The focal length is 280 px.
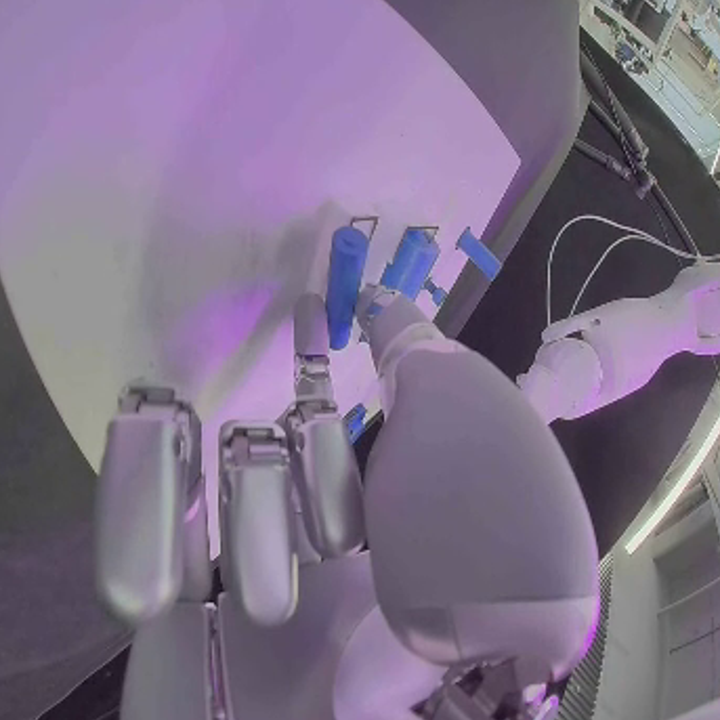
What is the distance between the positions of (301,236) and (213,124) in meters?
0.054

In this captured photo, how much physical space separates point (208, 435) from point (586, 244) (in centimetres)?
77.2

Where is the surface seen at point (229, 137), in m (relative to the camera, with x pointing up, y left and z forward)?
(0.050, 0.036, 0.066)

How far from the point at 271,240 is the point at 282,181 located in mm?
19

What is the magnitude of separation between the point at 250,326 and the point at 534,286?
711 mm

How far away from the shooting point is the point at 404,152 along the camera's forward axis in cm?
12.5

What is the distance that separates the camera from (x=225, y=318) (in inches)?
4.13

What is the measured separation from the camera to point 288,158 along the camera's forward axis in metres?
0.084

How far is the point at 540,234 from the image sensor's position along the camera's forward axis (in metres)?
0.592

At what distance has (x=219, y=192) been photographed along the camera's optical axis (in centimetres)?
7.4

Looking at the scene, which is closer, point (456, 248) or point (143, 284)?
point (143, 284)

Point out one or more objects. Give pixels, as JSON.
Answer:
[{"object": "block", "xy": [347, 286]}]

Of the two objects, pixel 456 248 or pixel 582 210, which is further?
pixel 582 210

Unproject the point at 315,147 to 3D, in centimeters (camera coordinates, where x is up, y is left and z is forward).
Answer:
(6.0, 1.6, 9.0)

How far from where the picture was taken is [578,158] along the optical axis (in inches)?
19.50

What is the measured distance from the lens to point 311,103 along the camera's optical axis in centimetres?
7.7

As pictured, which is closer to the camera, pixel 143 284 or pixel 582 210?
pixel 143 284

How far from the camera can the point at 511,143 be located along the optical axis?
0.705ft
